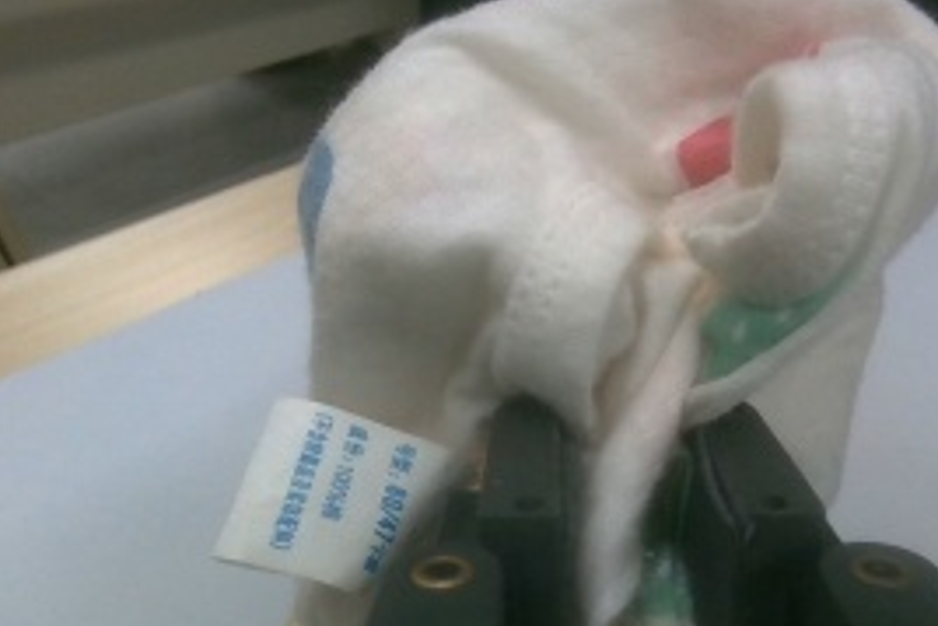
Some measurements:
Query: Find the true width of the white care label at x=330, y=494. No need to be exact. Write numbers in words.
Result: Two centimetres
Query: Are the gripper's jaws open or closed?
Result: Open, with a gap between them.
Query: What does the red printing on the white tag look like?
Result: The tag's printing is blue, not red.
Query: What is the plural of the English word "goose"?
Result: Geese
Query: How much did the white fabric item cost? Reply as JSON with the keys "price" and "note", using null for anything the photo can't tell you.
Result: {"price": null, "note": "The photo doesn't show what it cost."}
